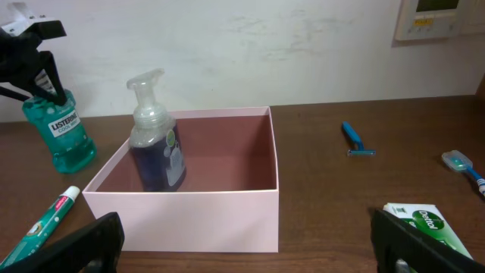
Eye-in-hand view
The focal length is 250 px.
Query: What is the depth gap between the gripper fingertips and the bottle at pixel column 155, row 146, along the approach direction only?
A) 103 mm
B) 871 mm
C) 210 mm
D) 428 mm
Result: C) 210 mm
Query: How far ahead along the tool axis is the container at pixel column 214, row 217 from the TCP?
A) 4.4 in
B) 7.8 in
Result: A) 4.4 in
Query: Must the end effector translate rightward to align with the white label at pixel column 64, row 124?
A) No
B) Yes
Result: A) No
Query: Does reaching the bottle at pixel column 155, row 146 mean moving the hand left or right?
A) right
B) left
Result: B) left
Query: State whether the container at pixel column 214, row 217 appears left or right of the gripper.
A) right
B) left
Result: B) left
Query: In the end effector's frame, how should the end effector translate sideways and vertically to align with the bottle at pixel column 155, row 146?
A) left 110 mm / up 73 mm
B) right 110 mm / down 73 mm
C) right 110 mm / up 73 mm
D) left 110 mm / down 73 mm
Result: D) left 110 mm / down 73 mm
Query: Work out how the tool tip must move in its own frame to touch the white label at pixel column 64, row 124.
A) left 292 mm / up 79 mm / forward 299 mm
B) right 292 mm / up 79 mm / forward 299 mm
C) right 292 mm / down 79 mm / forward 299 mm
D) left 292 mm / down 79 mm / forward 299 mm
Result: D) left 292 mm / down 79 mm / forward 299 mm
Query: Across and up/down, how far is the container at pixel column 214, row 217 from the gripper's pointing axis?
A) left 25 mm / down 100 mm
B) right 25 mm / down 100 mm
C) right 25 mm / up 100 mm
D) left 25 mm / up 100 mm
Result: A) left 25 mm / down 100 mm
